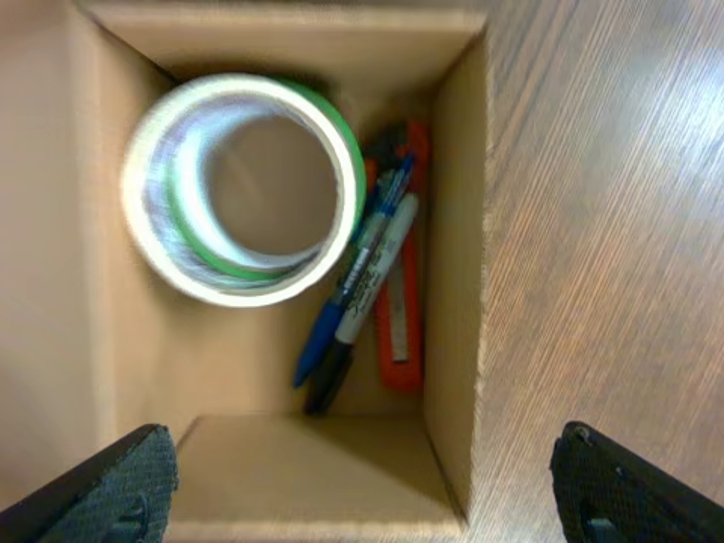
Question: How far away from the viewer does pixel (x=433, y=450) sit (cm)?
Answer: 25.1 centimetres

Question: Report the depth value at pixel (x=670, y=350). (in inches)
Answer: 11.5 inches

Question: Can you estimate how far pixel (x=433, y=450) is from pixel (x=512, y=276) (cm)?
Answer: 10.6 centimetres

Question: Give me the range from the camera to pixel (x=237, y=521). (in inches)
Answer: 7.7 inches

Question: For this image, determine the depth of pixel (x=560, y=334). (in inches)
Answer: 11.3 inches

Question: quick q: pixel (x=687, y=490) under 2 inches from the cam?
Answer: no

